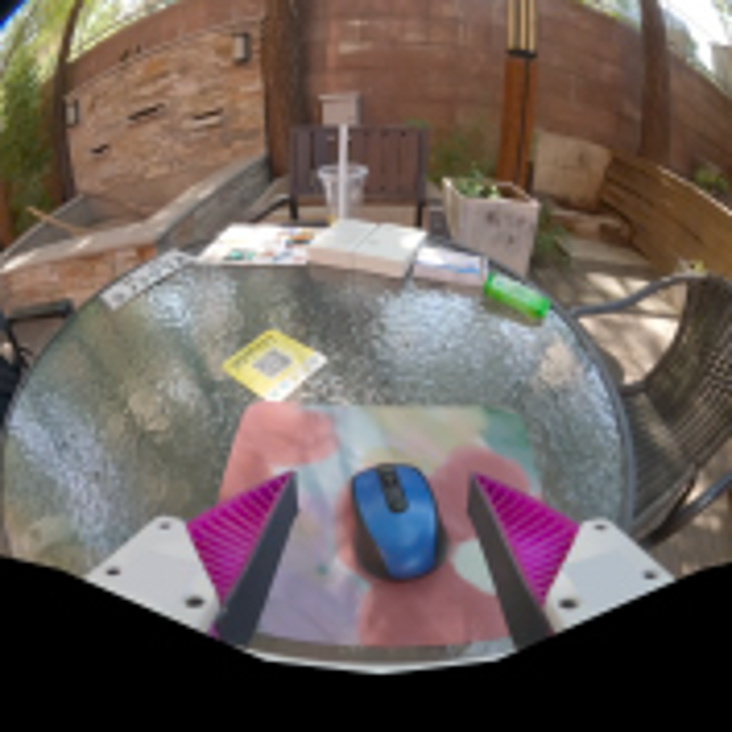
> Is the separation between the spot at (337,527) and the camera under 37cm? Write 1 for yes and 0 for no.
1
> Is the separation between the spot at (188,361) and the camera under 60cm? Write 1 for yes and 0 for no.
1
> Is the separation between the spot at (510,382) and the camera under 69cm? Write 1 for yes and 0 for no.
1
> Is the separation between the spot at (374,270) and the camera under 34cm? Write 1 for yes and 0 for no.
0
> Is the separation between the spot at (502,258) and the camera under 100cm? Write 1 for yes and 0 for no.
0
> Is the separation between the spot at (246,159) and the camera under 110cm? Write 1 for yes and 0 for no.
0
